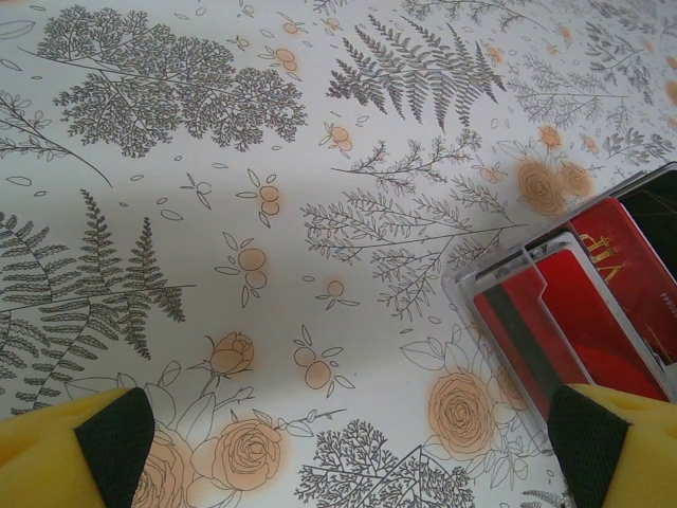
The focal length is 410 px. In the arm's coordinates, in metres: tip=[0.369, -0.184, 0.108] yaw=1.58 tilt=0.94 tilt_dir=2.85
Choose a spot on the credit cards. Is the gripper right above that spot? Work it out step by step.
Credit cards: at (577, 319)
Going straight down, the gripper lands at: (266, 423)
Error right in the image ≈ 0.139 m
Error up in the image ≈ 0.046 m
Image right, in the arm's axes = (cos(yaw), sin(yaw)) = (cos(1.58), sin(1.58)) = (-0.009, 1.000)
Image up, in the arm's axes = (-sin(yaw), cos(yaw)) = (-1.000, -0.009)
Move = error right × image right + error up × image up = 0.139 × (-0.009, 1.000) + 0.046 × (-1.000, -0.009) = (-0.047, 0.139) m
New position = tip + move = (0.369, -0.184) + (-0.047, 0.139) = (0.322, -0.045) m
Distance to move = √((-0.047)² + 0.139²) = 0.147 m
Lined up (within 0.02 m)? 0.147 ≥ 0.02, so no
